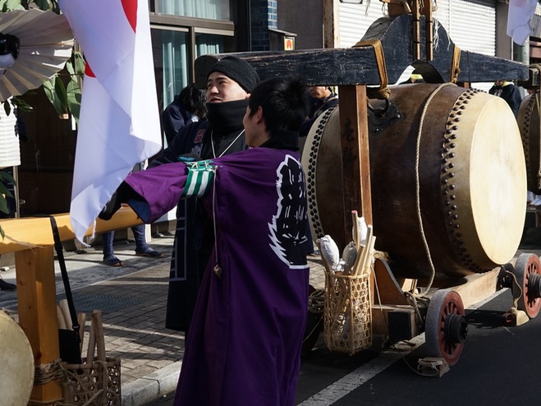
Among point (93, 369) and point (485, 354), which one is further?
point (485, 354)

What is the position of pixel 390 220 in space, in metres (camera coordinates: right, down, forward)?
(0.77, 0.11, 5.86)

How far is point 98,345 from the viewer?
3.43 m

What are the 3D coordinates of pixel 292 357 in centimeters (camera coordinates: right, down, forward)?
(8, 59, 351)

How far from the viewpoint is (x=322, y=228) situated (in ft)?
20.2

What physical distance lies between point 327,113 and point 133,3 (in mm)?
3641

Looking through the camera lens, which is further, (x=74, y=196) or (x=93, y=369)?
(x=93, y=369)

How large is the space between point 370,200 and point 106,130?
304 centimetres

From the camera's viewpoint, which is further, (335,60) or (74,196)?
(335,60)

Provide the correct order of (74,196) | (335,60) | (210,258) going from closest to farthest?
(74,196) < (210,258) < (335,60)

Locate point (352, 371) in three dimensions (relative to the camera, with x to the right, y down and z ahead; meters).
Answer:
(0.52, 1.06, 5.78)

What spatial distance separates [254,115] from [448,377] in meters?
2.87

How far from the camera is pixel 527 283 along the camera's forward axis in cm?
682

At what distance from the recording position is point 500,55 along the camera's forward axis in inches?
847

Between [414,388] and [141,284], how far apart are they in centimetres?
355

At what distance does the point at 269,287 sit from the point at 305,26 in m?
11.6

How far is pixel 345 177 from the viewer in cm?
562

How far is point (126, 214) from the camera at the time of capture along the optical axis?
145 inches

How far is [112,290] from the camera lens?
26.7ft

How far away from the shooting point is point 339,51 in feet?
17.3

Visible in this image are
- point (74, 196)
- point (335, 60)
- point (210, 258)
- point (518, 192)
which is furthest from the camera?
point (518, 192)

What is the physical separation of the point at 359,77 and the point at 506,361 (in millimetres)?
2098

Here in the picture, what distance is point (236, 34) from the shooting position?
39.7 feet
